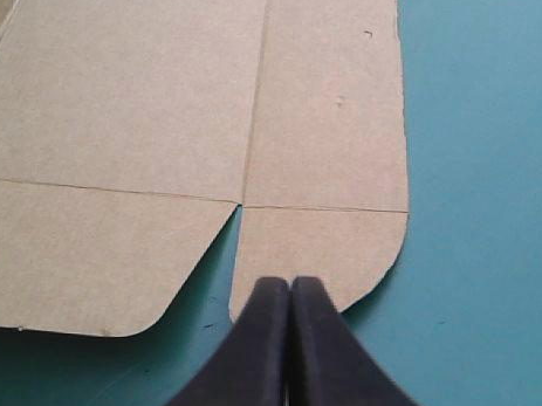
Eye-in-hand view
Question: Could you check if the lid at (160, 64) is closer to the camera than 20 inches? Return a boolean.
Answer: true

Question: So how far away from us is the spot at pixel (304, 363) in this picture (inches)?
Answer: 3.5

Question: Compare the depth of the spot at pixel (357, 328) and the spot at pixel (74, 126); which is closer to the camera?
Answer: spot at pixel (357, 328)

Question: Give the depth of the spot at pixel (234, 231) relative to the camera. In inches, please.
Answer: 13.4

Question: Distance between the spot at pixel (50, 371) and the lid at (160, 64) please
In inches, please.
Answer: 8.5

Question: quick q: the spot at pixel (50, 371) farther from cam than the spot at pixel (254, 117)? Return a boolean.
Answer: false

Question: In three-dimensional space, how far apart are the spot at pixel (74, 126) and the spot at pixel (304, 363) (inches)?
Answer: 13.0

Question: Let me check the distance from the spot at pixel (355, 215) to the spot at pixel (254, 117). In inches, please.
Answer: 3.9

